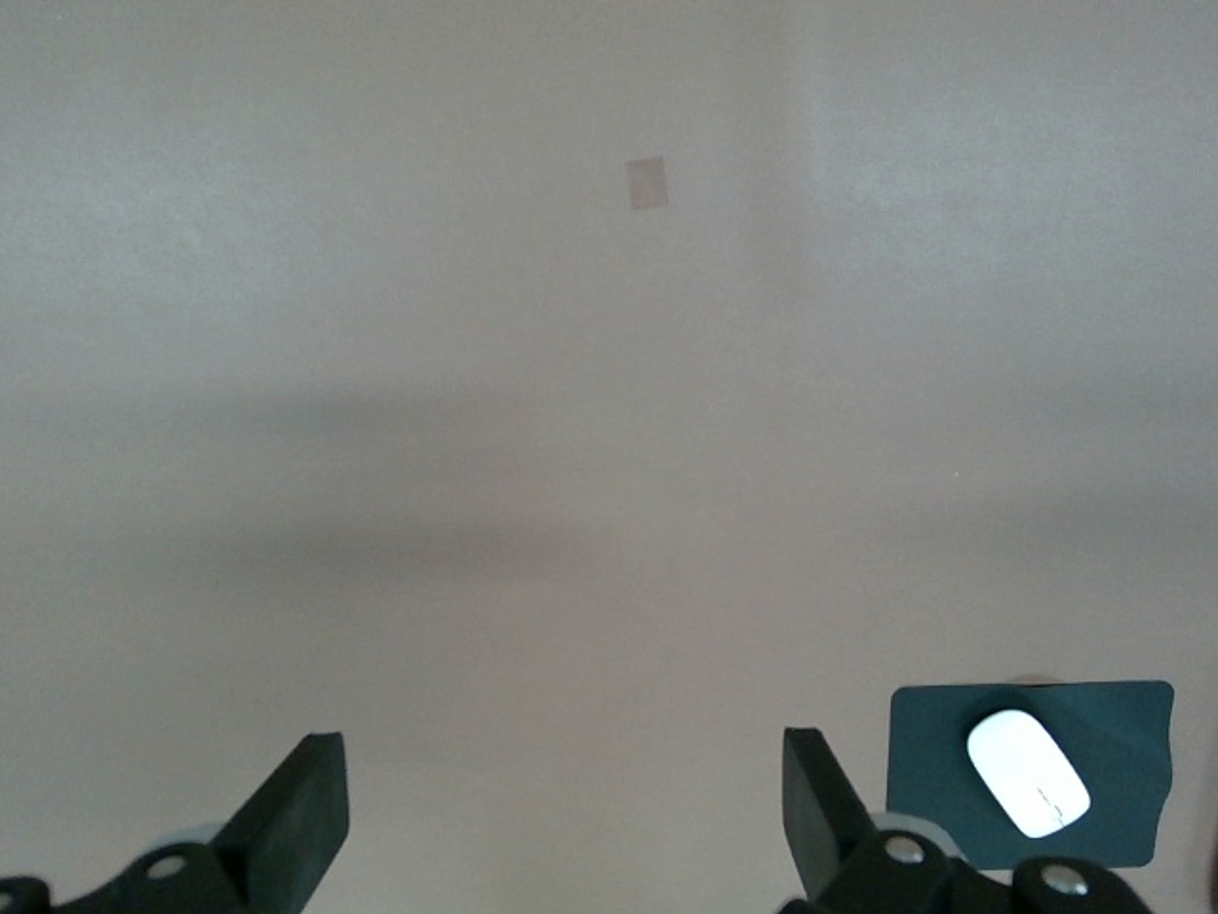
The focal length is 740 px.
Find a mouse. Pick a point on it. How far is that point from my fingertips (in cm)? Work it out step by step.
Where the fingertips would meet: at (568, 744), depth ≈ 16.4 cm
Mouse: at (1021, 762), depth ≈ 52.8 cm
Forward = object depth − fingertip depth = 52.8 − 16.4 = 36.4 cm
Right of the fingertips ≈ 30.3 cm
Down from the fingertips ≈ 15.2 cm
Straight-line distance = √(forward² + right² + down²) = √(36.4² + 30.3² + 15.2²) = 49.7 cm
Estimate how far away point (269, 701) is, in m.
0.553
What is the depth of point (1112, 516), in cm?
50.2
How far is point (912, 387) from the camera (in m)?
0.485
